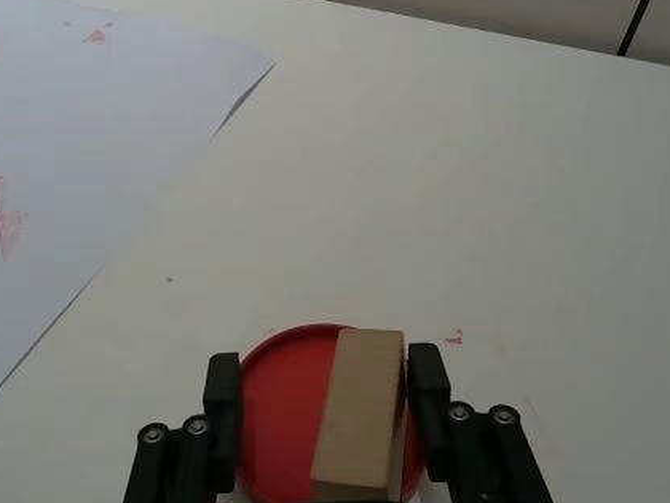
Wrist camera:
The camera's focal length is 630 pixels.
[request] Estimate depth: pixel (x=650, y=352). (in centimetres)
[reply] Approximately 22.6 centimetres
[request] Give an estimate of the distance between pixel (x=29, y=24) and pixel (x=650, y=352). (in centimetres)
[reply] Approximately 33.3 centimetres
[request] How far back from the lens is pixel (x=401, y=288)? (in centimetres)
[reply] Approximately 23.6 centimetres
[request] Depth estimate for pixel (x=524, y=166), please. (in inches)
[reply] Approximately 11.0 inches
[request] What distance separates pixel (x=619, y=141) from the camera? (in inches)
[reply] Approximately 11.5 inches
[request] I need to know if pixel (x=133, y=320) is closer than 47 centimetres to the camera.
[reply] Yes
